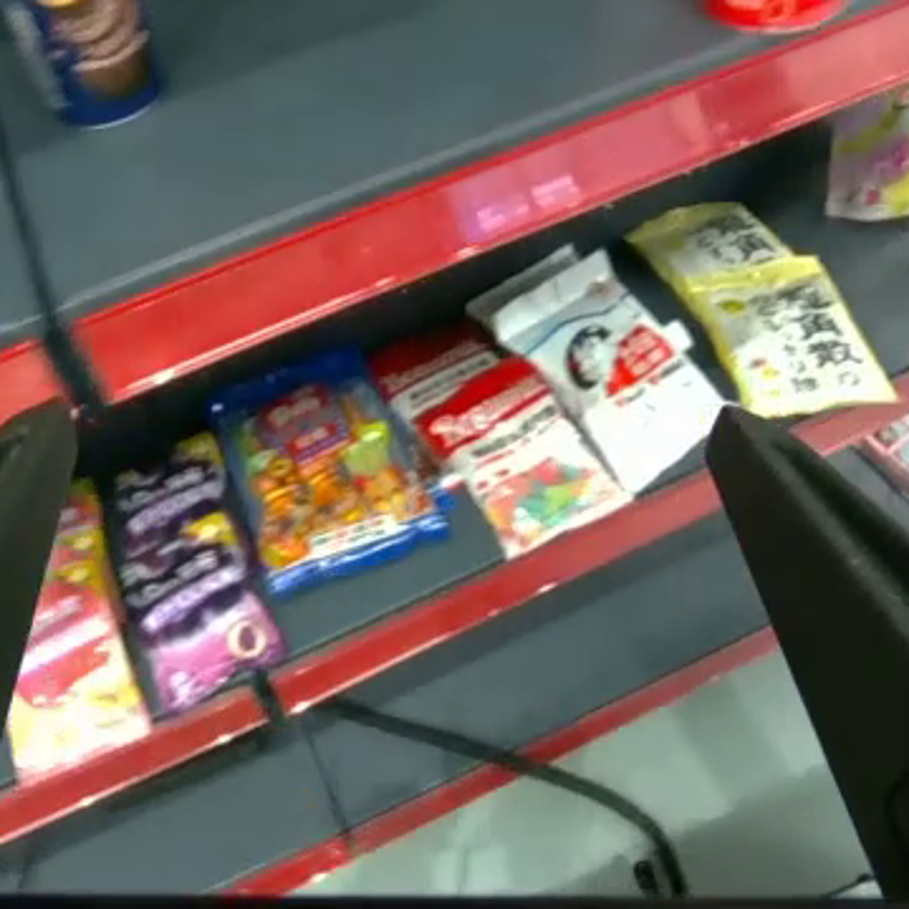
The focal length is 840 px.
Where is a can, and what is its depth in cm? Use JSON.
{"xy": [79, 36], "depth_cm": 41.9}
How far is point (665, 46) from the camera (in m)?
0.408
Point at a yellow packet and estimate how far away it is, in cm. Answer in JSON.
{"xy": [771, 311], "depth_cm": 81.3}
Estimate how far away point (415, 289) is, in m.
0.864
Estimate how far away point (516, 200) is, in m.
0.393
